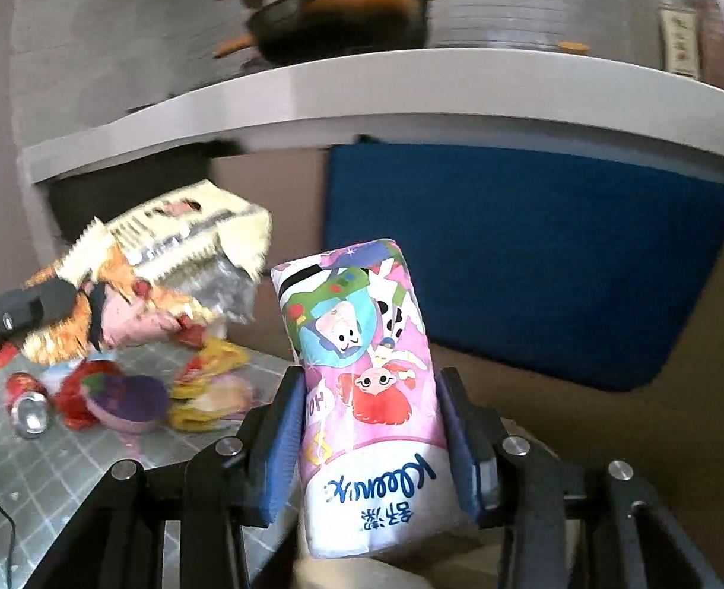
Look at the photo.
Between the spot at pixel (57,323) and the spot at pixel (621,59), the greater distance from the camera belongs to the spot at pixel (621,59).
The spot at pixel (507,570) sits 0.049m from the camera.
The spot at pixel (626,359) sits 0.280m from the camera.
Along the camera's viewing axis, the spot at pixel (537,485) is 0.063m out.
Measured from the camera, the farther of the spot at pixel (651,111) and the spot at pixel (592,25) is the spot at pixel (592,25).
The distance from the spot at pixel (507,570) to the spot at pixel (626,359) is 0.324m.
